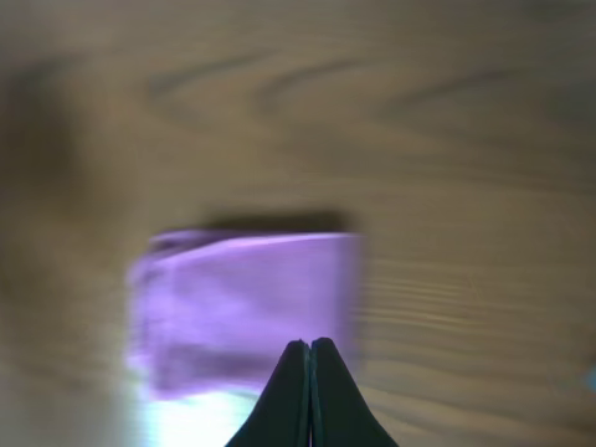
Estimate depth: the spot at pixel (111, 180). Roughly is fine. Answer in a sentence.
The picture puts the spot at pixel (111, 180) at a depth of 13in.
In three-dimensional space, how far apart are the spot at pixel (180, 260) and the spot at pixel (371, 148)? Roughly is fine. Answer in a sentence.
A string stretched from the spot at pixel (180, 260) to the spot at pixel (371, 148) would measure 7in.
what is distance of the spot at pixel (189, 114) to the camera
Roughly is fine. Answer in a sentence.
Measured from the camera, the spot at pixel (189, 114) is 13in away.
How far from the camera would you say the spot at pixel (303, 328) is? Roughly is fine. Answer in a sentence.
The distance from the camera to the spot at pixel (303, 328) is 12in.
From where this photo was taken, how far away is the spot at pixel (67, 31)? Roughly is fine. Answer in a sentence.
Looking through the camera, the spot at pixel (67, 31) is about 13in away.
